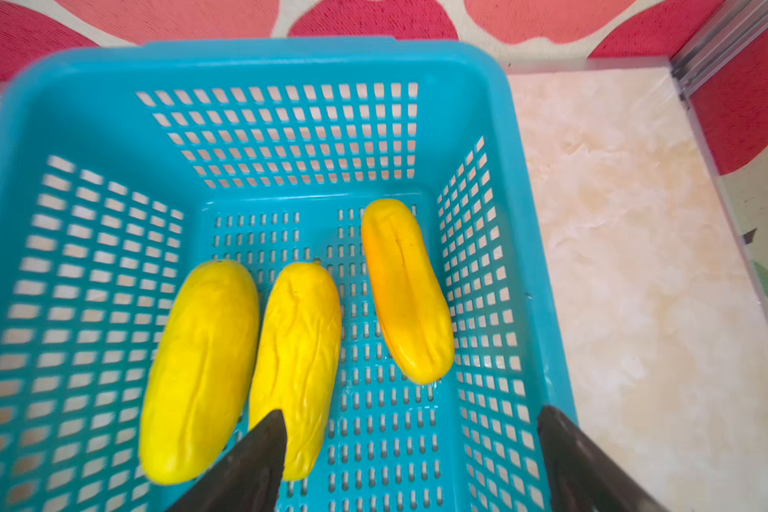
> What is the fingertip distance to the teal basket located at (259, 50), in cm?
18.6
